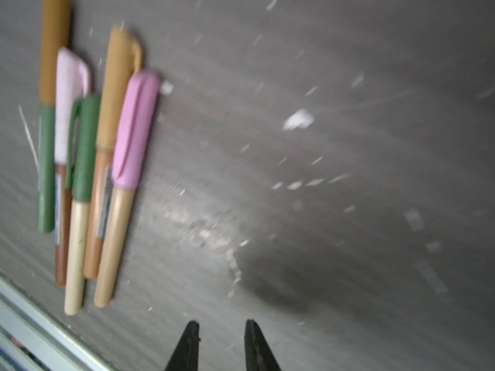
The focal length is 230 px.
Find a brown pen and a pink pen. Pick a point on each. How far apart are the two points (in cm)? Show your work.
Brown pen: at (124, 49), depth ≈ 11.4 cm
Pink pen: at (138, 109), depth ≈ 11.4 cm
Offset across the image ≈ 2.9 cm
Depth offset = 11.4 − 11.4 = 0.0 cm
Distance = √(offset across the image² + depth offset²) = √(2.9² + 0.0²) = 2.9 cm
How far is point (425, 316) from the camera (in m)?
0.102
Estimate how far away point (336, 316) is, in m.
0.113
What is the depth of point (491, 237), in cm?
9.1
